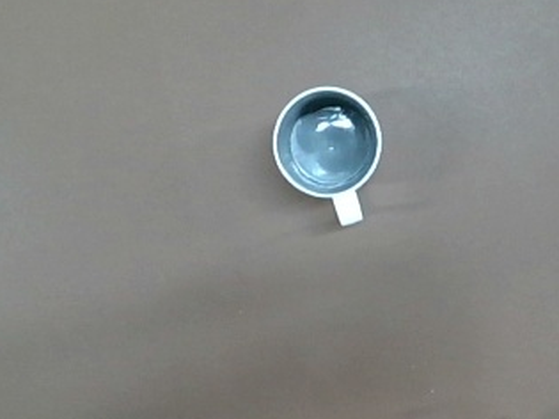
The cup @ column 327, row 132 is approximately 0.08 meters in width.
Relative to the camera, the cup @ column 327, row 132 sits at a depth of 0.57 meters.
